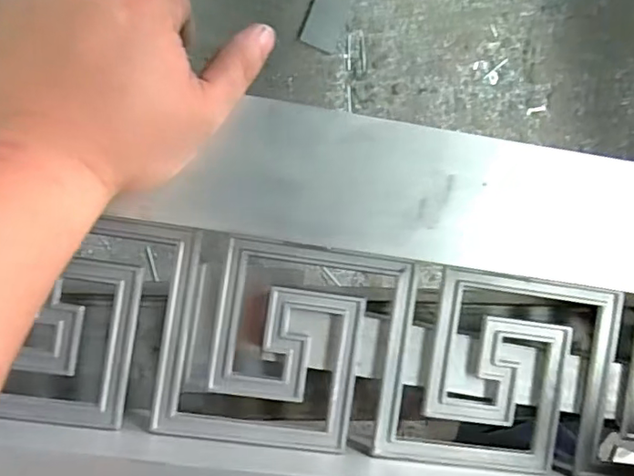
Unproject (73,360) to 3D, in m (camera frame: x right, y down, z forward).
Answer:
(-0.134, 0.068, 0.313)

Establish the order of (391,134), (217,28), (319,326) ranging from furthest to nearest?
(217,28)
(319,326)
(391,134)

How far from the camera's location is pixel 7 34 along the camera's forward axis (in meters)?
0.241

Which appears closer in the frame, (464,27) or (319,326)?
(319,326)

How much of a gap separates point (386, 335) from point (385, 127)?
0.401 feet

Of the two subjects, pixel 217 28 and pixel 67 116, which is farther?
pixel 217 28

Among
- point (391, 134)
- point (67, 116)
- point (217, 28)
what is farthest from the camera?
point (217, 28)

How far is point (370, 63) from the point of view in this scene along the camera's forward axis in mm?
804

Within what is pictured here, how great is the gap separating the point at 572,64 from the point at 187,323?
0.739 metres

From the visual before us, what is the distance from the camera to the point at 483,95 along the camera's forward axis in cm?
81.6

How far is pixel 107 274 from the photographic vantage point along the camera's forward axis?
0.312 metres

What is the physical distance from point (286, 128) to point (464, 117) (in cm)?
58.9

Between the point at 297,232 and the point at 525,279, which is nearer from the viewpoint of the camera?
the point at 297,232

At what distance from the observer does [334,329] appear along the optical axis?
33.1cm

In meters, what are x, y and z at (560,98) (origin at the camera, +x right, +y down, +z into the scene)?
(0.356, -0.205, 0.825)

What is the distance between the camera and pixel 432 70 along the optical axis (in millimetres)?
804

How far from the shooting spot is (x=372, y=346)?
33.3cm

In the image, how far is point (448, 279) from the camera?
1.094 feet

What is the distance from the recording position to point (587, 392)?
0.349 m

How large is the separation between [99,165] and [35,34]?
2.49 inches

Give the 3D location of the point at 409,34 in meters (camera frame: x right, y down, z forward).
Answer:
(0.133, -0.292, 0.806)

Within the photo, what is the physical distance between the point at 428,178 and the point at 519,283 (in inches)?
3.85

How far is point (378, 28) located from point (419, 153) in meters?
0.578
